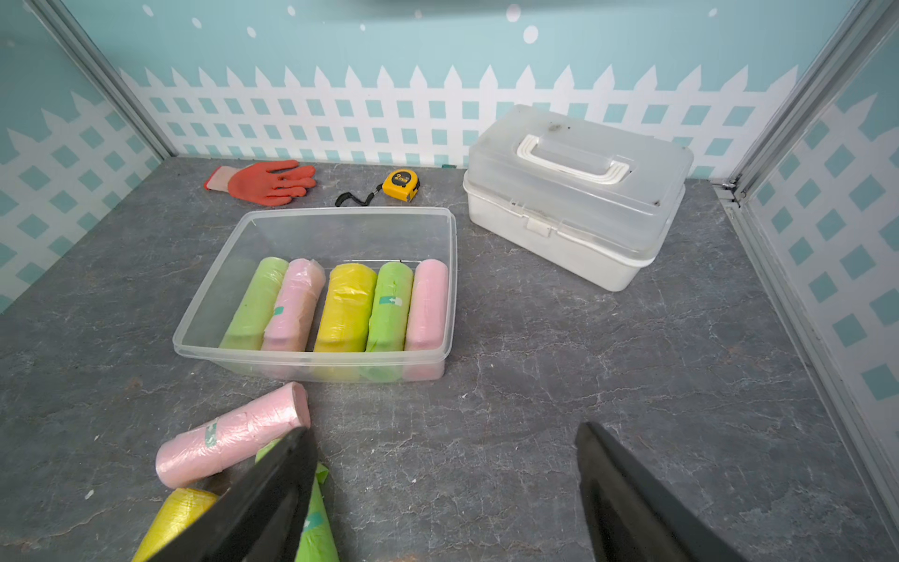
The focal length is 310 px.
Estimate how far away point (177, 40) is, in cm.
56.7
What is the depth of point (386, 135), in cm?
63.7
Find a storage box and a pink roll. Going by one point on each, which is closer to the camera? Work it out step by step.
Storage box: pixel (572, 186), depth ≈ 37.5 cm
Pink roll: pixel (201, 451), depth ≈ 31.0 cm
Compare the depths: 31.0 < 37.5
Answer: pink roll
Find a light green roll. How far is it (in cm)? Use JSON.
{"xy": [251, 319], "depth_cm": 38.9}
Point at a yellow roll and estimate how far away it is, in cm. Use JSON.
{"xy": [188, 502], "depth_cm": 28.6}
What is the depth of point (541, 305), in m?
0.43
